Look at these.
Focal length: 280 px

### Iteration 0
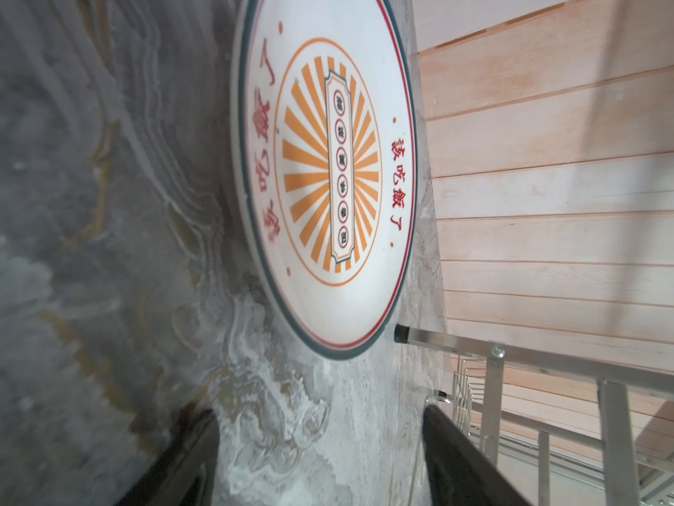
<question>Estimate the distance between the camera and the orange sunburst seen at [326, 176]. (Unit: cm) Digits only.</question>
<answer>13.9</answer>
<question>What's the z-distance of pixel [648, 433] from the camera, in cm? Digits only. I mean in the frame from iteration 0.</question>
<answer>57.2</answer>
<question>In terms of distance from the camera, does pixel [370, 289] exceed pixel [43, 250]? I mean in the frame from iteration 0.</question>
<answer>Yes.</answer>

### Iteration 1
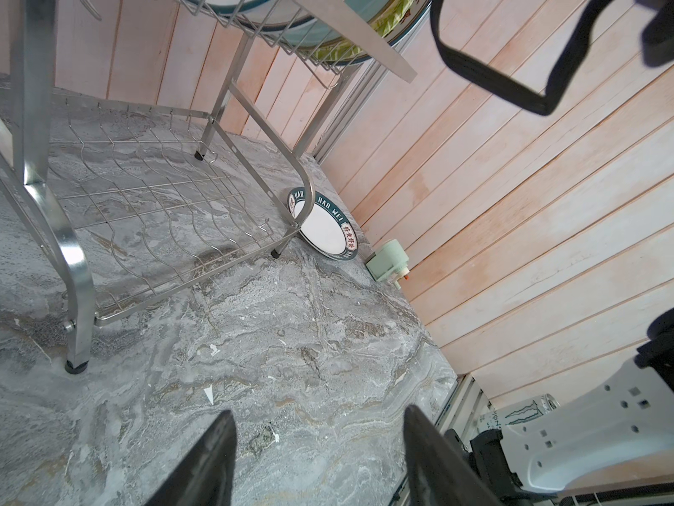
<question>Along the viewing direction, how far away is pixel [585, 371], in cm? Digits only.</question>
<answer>62.1</answer>
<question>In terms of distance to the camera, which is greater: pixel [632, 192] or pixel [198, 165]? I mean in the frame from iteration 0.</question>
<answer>pixel [632, 192]</answer>
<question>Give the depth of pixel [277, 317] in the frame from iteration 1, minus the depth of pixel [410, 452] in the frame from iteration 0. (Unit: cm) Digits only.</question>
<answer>8.6</answer>
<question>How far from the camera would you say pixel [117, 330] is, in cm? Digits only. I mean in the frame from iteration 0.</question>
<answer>6.8</answer>
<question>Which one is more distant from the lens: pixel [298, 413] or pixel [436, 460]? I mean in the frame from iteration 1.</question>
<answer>pixel [298, 413]</answer>
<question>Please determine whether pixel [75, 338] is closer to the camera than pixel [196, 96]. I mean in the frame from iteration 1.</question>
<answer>Yes.</answer>
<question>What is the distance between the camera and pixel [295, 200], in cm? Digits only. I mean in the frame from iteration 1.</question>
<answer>64.2</answer>
